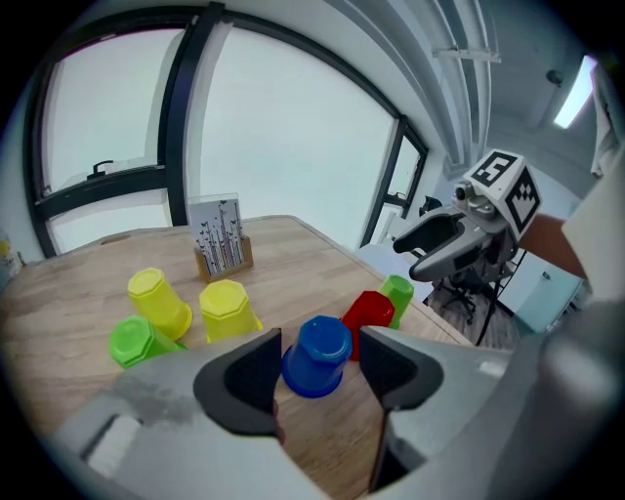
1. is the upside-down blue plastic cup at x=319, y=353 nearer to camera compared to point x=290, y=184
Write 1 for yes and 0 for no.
1
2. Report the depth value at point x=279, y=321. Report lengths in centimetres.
Roughly 20.1 centimetres.
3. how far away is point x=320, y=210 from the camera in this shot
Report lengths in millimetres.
Depth: 1161 millimetres.
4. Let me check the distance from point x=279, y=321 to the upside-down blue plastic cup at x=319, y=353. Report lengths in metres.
Straight line: 0.126 metres.
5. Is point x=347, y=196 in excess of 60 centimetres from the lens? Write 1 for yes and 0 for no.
1
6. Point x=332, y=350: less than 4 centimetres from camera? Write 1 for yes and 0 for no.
0
